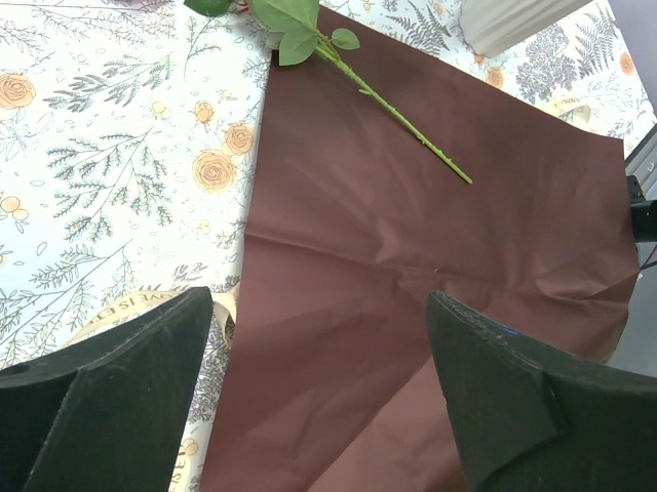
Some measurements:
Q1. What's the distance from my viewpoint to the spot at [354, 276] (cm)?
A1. 41.8 cm

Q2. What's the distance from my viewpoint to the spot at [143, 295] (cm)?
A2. 32.7 cm

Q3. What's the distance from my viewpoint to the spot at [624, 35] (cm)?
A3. 68.5 cm

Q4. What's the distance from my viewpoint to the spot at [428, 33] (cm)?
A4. 48.8 cm

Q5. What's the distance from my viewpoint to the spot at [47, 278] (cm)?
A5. 31.0 cm

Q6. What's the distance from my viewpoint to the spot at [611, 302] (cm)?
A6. 55.6 cm

